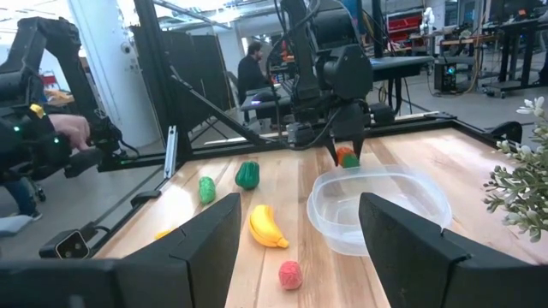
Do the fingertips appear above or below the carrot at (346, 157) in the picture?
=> below
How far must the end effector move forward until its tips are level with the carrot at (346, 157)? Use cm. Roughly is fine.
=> 41 centimetres
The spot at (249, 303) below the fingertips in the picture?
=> yes
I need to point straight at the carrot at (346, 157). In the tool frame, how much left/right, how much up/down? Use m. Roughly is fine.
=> 0.13 metres to the right, then 0.14 metres down
